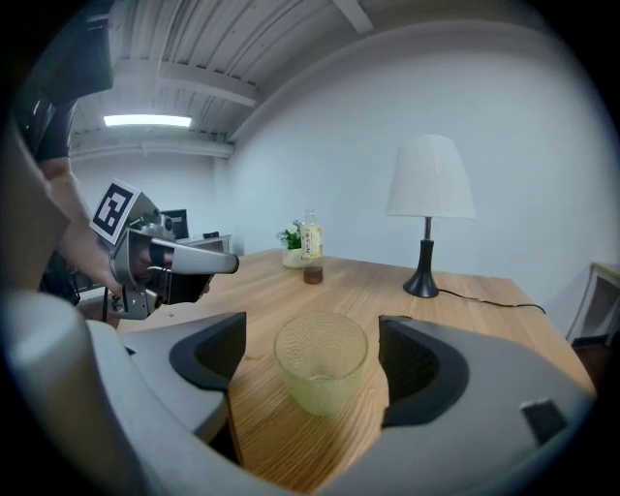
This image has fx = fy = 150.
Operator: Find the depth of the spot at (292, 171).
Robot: Approximately 1.337 m.
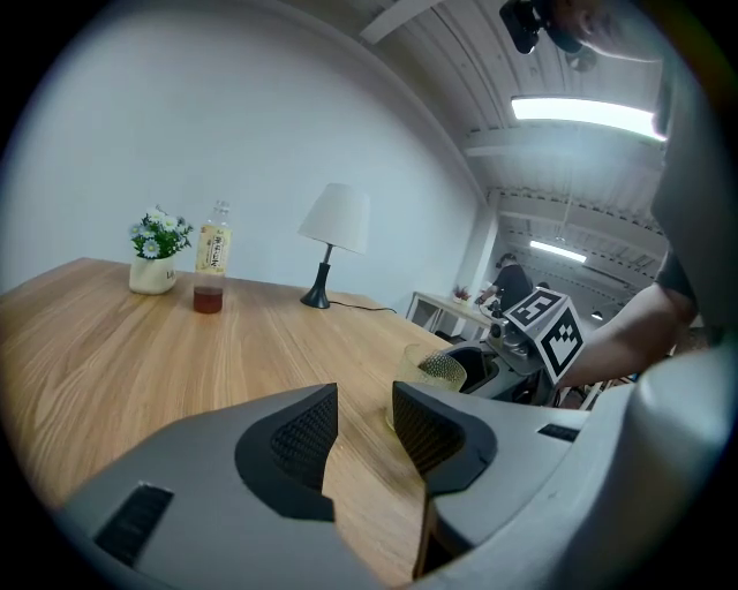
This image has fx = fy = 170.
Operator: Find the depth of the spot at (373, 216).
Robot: Approximately 1.191 m.
